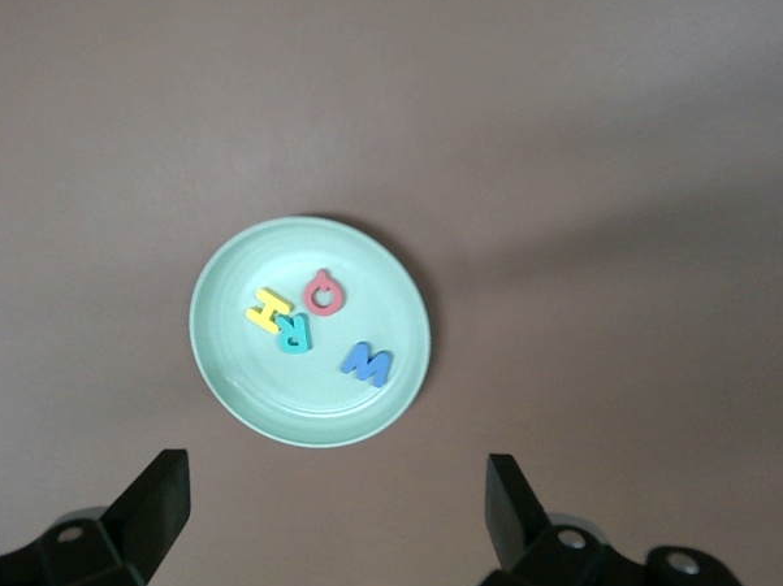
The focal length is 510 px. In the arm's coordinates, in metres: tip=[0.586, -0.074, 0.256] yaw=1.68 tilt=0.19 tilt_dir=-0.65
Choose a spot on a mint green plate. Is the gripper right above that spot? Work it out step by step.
Mint green plate: pixel (373, 277)
Spot straight below the gripper: (399, 295)
Offset right in the image ~ -0.021 m
Offset up in the image ~ 0.014 m
Image right, in the arm's axes = (cos(yaw), sin(yaw)) = (cos(1.68), sin(1.68)) = (-0.109, 0.994)
Image up, in the arm's axes = (-sin(yaw), cos(yaw)) = (-0.994, -0.109)
Move = offset right * image right + offset up * image up = -0.021 * (-0.109, 0.994) + 0.014 * (-0.994, -0.109) = (-0.012, -0.022) m
Goal = tip + move = (0.586, -0.074) + (-0.012, -0.022) = (0.574, -0.096) m
Length of the move = sqrt((-0.012)**2 + (-0.022)**2) = 0.025 m
Lined up (within 0.02 m)? 0.025 >= 0.02, so no
